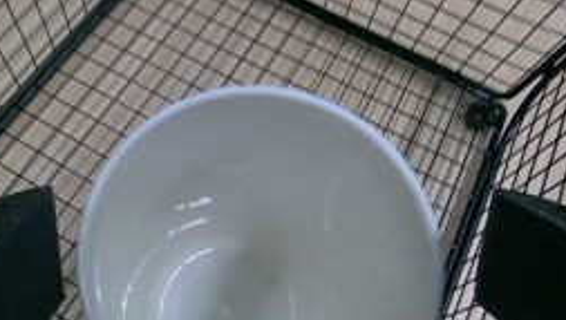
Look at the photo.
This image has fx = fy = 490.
Q: Can you tell me which is farther away, the spot at (486, 68) or the spot at (182, 200)? Use a full sentence.
A: In terms of distance to the camera, between the spot at (486, 68) and the spot at (182, 200) the larger belongs to the spot at (486, 68).
Q: Any idea how far the spot at (423, 287) is from the spot at (410, 184)? No need to be exact. Use a full sentence.
A: The actual distance between the spot at (423, 287) and the spot at (410, 184) is close to 21 millimetres.
Q: Quick one: depth of the spot at (30, 86)? No need to be exact. Use a full sentence.
A: The spot at (30, 86) lies at roughly 215 millimetres from the camera.
Q: Looking at this photo, would you say the spot at (81, 48) is nearer to the camera than the spot at (376, 157)? (yes/no)
A: No
